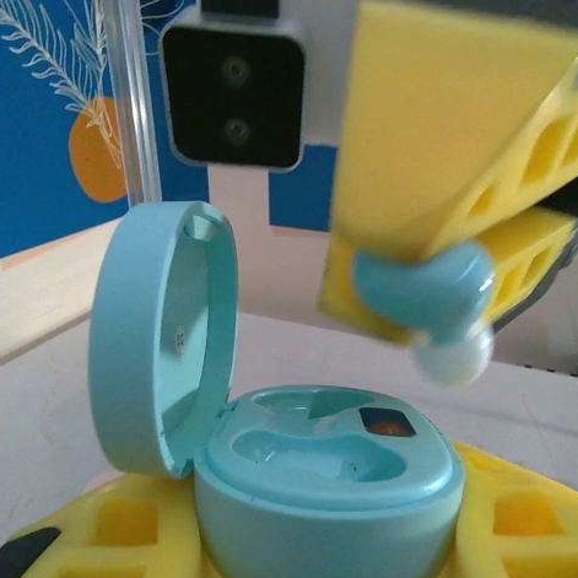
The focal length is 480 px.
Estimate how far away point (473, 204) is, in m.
0.065
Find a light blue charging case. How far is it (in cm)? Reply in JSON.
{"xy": [328, 487], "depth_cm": 5.7}
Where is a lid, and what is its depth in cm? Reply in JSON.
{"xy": [192, 315], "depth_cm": 8.7}
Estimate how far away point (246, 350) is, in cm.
66.5
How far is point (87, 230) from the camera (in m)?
0.752
